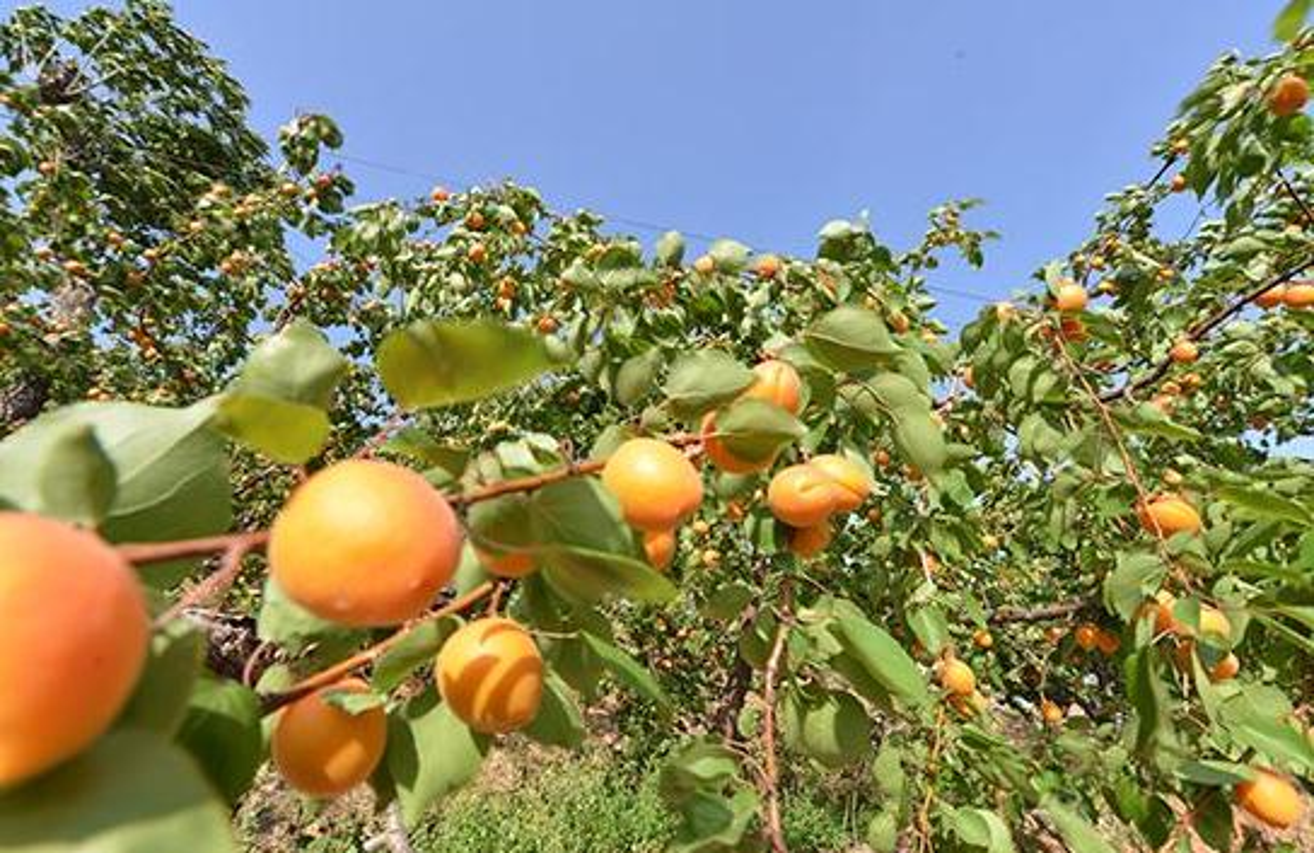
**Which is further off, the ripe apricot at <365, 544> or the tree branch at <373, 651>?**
tree branch

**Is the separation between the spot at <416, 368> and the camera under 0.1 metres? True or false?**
False.

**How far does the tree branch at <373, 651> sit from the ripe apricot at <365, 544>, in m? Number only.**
0.099

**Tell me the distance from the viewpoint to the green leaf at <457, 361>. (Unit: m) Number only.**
0.256

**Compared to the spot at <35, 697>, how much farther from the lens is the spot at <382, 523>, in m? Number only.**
0.058

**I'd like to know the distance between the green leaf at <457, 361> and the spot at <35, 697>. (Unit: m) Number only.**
0.130

